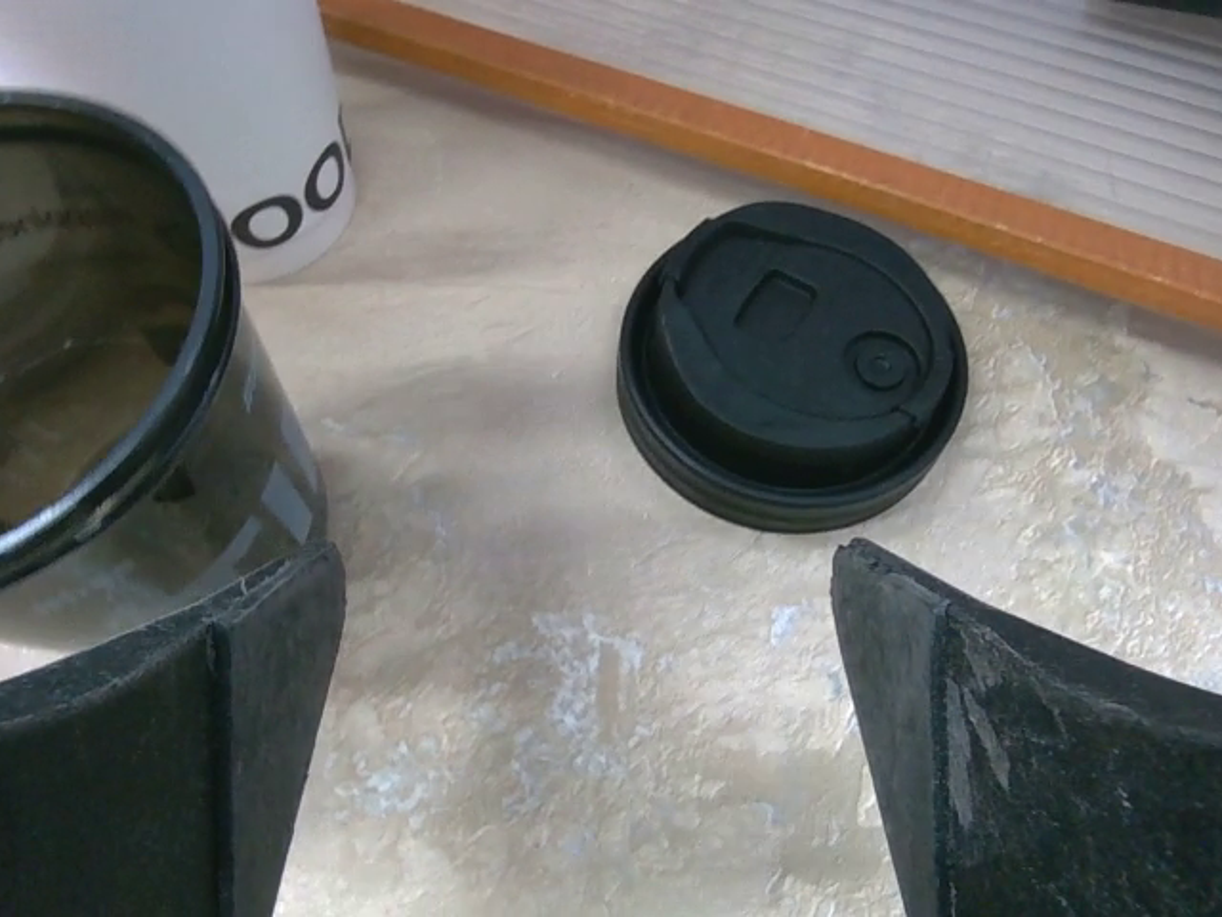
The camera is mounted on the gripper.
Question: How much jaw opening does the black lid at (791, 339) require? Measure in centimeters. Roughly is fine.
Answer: 8 cm

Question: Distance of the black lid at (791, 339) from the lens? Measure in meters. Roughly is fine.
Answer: 0.20 m

